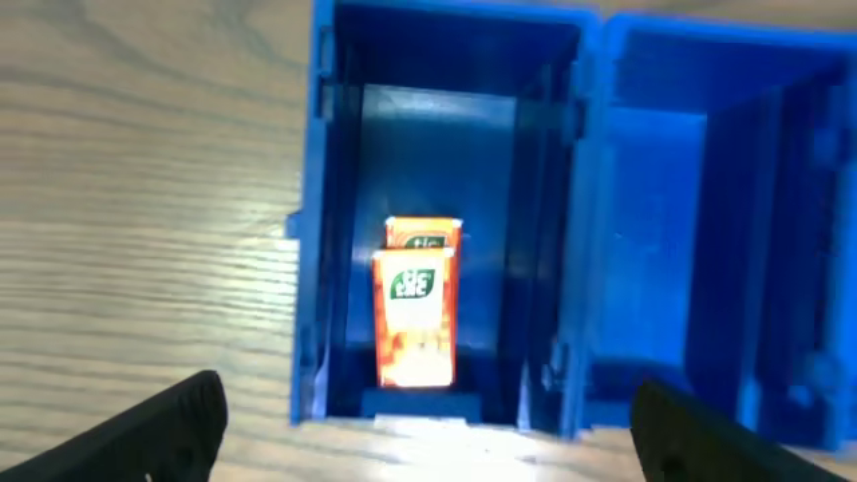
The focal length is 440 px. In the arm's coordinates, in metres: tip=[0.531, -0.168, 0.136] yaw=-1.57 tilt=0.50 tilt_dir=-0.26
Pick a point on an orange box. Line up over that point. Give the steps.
Orange box: pixel (417, 315)
Going straight down, the gripper lands at: (402, 325)
Gap right in the image ≈ 0.006 m
Gap up in the image ≈ 0.004 m
Image right, in the arm's axes = (cos(yaw), sin(yaw)) = (cos(-1.57), sin(-1.57)) = (0.001, -1.000)
Image up, in the arm's axes = (-sin(yaw), cos(yaw)) = (1.000, 0.001)
Move = gap right × image right + gap up × image up = 0.006 × (0.001, -1.000) + 0.004 × (1.000, 0.001) = (0.004, -0.006) m
Goal = tip + move = (0.531, -0.168) + (0.004, -0.006) = (0.535, -0.174) m
Distance to move = √(0.004² + (-0.006)²) = 0.007 m
Lined up to begin with (within 0.02 m)? 0.007 < 0.02, so yes
